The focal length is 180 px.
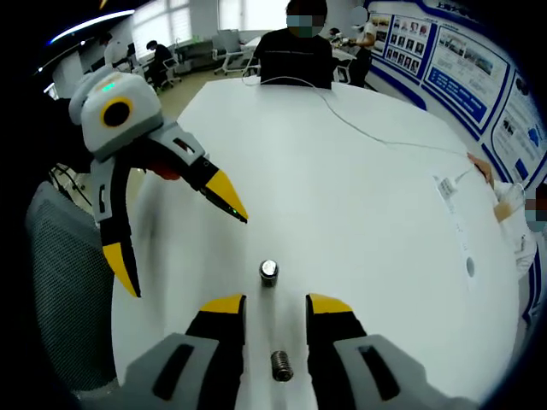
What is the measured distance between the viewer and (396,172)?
10.91 inches

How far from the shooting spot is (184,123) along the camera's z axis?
1.106 ft

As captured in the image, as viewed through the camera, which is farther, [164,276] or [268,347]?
[164,276]

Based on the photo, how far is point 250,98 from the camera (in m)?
0.40

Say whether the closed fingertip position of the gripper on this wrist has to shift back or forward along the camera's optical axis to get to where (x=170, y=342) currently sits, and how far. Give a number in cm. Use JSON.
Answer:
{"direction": "back", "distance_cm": 7.7}

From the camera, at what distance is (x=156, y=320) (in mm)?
143

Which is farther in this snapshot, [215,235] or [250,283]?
[215,235]

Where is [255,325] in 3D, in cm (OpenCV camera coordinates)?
(-2.1, 11.5, 15.5)

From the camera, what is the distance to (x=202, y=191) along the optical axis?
5.69 inches

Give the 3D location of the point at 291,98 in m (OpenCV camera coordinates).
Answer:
(0.038, -0.295, 0.405)

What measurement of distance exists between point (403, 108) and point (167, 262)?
835mm

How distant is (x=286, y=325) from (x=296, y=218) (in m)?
0.12

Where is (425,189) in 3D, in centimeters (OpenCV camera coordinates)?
(29.2, -4.3, 26.3)

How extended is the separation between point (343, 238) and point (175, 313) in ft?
0.71

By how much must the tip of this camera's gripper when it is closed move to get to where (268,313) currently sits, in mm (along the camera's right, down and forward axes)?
(-12, 42, 36)

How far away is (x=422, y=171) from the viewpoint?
0.954 ft

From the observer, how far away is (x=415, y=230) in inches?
8.53

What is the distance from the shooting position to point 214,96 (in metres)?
0.41

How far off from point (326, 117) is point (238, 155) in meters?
0.23

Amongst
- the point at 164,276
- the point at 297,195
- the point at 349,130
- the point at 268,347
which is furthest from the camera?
the point at 349,130

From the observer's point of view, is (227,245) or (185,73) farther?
(185,73)

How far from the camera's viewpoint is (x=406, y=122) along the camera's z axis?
0.41 m

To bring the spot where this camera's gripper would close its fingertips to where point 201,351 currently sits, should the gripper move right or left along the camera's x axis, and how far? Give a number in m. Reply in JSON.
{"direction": "left", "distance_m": 0.033}

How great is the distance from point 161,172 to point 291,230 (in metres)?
0.16

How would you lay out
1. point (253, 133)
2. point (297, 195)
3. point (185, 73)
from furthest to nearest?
point (185, 73)
point (253, 133)
point (297, 195)

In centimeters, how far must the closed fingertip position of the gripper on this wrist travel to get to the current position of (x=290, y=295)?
5.5

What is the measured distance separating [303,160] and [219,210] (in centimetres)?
15.1
